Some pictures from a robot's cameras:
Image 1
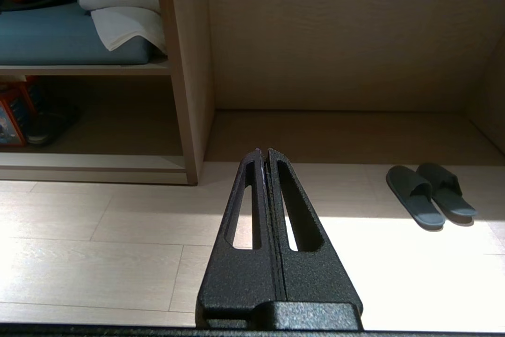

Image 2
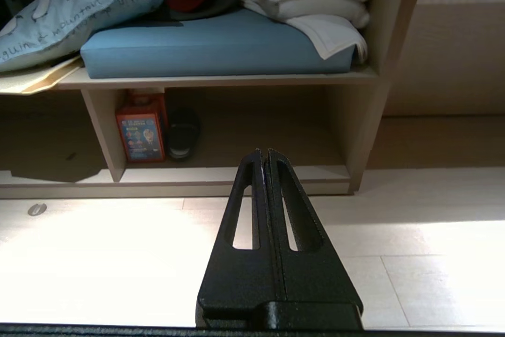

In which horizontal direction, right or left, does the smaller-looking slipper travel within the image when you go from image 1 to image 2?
left

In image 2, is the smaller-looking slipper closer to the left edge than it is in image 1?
yes

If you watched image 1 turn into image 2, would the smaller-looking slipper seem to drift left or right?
left

